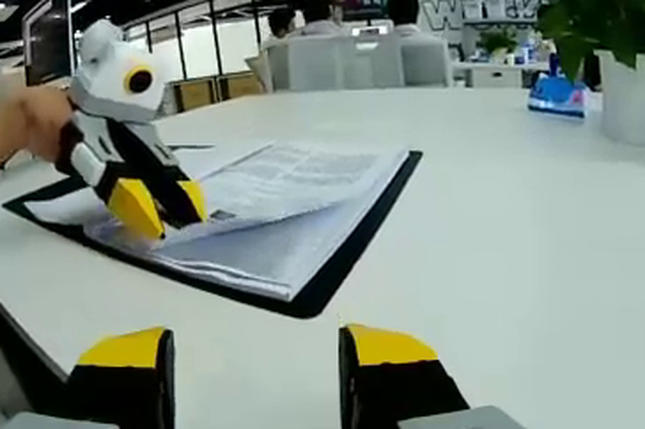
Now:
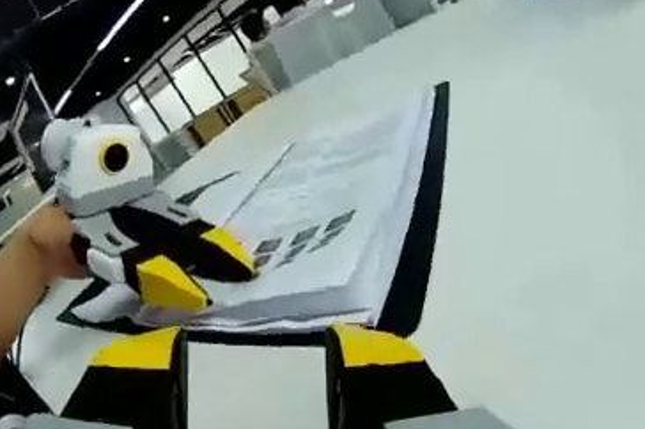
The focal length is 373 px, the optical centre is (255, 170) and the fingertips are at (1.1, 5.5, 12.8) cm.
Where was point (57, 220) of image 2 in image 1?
[58, 104]
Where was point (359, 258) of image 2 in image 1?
[294, 250]
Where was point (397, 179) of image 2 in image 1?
[349, 207]
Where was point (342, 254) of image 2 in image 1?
[285, 241]
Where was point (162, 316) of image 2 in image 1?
[119, 236]
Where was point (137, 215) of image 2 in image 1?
[128, 136]
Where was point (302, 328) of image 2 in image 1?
[233, 283]
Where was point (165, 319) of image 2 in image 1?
[121, 241]
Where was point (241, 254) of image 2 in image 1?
[202, 212]
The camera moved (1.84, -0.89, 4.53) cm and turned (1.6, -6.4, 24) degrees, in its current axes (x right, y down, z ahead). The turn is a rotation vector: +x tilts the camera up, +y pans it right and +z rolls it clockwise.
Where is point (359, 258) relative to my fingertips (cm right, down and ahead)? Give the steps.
Match in image 1: (294, 250)
Lens distortion: too large to triangulate
Estimated depth ≈ 17.2 cm
Right of the camera ≈ 5.0 cm
Down from the camera ≈ 4.3 cm
From the fingertips = (right, down, depth) − fingertips = (5.0, 4.3, 17.2) − (1.1, 5.5, 12.8) = (3.9, -1.2, 4.4) cm
Between the fingers? no
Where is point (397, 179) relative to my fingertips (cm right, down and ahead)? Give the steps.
Match in image 1: (349, 207)
Lens distortion: too large to triangulate
Estimated depth ≈ 22.2 cm
Right of the camera ≈ 8.9 cm
Down from the camera ≈ 0.6 cm
From the fingertips = (right, down, depth) − fingertips = (8.9, 0.6, 22.2) − (1.1, 5.5, 12.8) = (7.8, -4.9, 9.4) cm
Between the fingers? no
